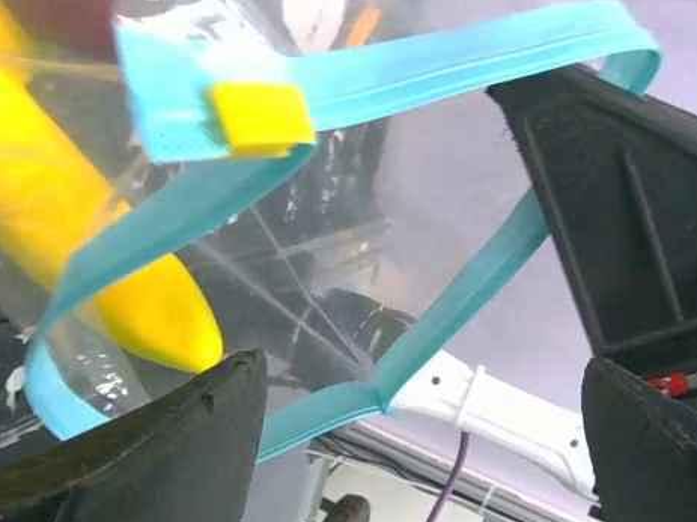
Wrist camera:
Is there a yellow slider in this image? True or false?
True
